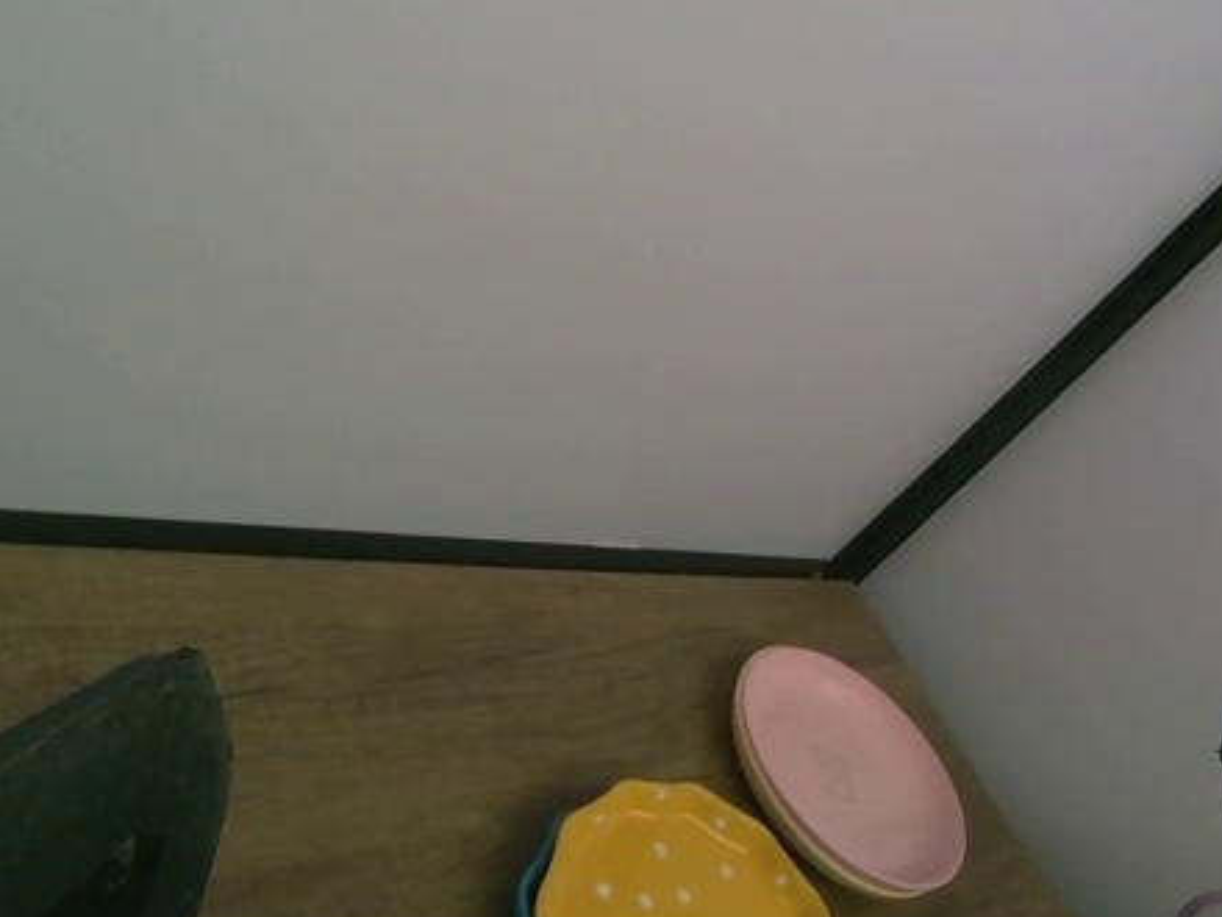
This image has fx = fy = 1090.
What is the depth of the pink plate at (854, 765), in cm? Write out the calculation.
True span ≈ 20.2 cm
Edge pixels: (758, 654), (947, 880)
Span in pixels = √((947 - 758)² + (880 - 654)²) = 295 px
Depth = focal length × true span / span in pixels = 1090 × 20.2 / 295 = 74.6 cm
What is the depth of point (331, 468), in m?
0.660
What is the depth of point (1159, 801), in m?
0.912
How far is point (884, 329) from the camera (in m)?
0.866
